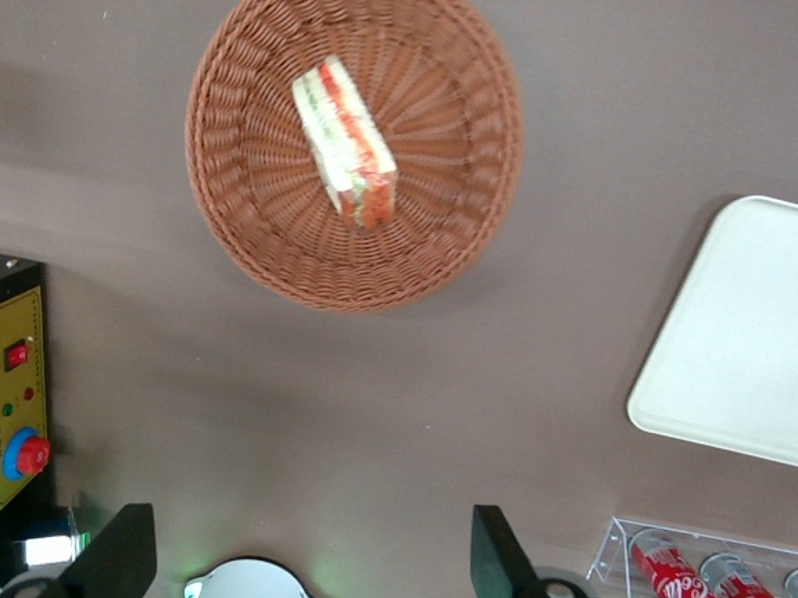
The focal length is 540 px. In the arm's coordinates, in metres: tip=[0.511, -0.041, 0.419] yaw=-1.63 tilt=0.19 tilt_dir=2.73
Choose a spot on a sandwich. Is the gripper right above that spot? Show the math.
Sandwich: at (344, 142)
Going straight down, the gripper lands at: (369, 256)
Error right in the image ≈ -0.014 m
Error up in the image ≈ 0.108 m
Image right, in the arm's axes = (cos(yaw), sin(yaw)) = (cos(-1.63), sin(-1.63)) = (-0.059, -0.998)
Image up, in the arm's axes = (-sin(yaw), cos(yaw)) = (0.998, -0.059)
Move = error right × image right + error up × image up = -0.014 × (-0.059, -0.998) + 0.108 × (0.998, -0.059) = (0.109, 0.008) m
New position = tip + move = (0.511, -0.041) + (0.109, 0.008) = (0.620, -0.033) m
Length of the move = √(0.109² + 0.008²) = 0.109 m
Lined up (within 0.02 m)? 0.109 ≥ 0.02, so no
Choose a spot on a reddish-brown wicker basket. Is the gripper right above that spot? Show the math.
Reddish-brown wicker basket: at (450, 224)
Going straight down, the gripper lands at: (369, 256)
Error right in the image ≈ 0.079 m
Error up in the image ≈ 0.033 m
Image right, in the arm's axes = (cos(yaw), sin(yaw)) = (cos(-1.63), sin(-1.63)) = (-0.059, -0.998)
Image up, in the arm's axes = (-sin(yaw), cos(yaw)) = (0.998, -0.059)
Move = error right × image right + error up × image up = 0.079 × (-0.059, -0.998) + 0.033 × (0.998, -0.059) = (0.028, -0.081) m
New position = tip + move = (0.511, -0.041) + (0.028, -0.081) = (0.539, -0.122) m
Length of the move = √(0.028² + (-0.081)²) = 0.086 m
Lined up (within 0.02 m)? 0.086 ≥ 0.02, so no
